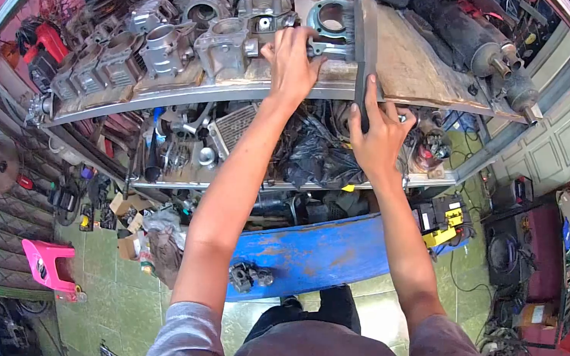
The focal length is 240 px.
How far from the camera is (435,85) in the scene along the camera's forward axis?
417mm

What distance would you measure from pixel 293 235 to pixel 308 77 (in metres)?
0.680

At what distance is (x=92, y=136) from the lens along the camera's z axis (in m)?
0.759

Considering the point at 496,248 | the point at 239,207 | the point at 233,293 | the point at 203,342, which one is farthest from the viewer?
the point at 496,248

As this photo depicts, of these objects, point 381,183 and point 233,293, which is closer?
point 381,183

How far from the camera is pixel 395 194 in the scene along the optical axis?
1.146ft

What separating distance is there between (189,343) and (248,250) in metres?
0.706

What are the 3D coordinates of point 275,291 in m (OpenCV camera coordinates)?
(-0.037, 0.435, 0.829)

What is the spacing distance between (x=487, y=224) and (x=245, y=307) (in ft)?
6.059

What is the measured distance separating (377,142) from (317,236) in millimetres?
648

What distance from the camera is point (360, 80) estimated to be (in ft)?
1.076

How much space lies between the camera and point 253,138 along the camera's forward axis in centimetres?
34.8

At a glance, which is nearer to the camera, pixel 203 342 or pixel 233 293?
pixel 203 342

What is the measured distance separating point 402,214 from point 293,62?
29.7 cm

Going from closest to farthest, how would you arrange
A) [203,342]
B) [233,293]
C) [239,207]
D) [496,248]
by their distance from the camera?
[203,342] → [239,207] → [233,293] → [496,248]

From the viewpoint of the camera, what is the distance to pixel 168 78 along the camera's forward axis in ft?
1.342

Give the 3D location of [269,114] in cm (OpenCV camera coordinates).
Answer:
(-2.5, -10.0, 36.1)

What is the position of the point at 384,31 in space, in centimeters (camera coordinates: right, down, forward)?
(25.8, -38.1, 48.8)

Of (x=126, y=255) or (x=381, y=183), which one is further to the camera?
(x=126, y=255)

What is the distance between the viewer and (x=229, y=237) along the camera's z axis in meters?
0.328

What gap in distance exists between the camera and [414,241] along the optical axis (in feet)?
1.106

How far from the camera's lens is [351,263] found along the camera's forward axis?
860 mm

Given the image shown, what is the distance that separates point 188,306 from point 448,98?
1.966ft
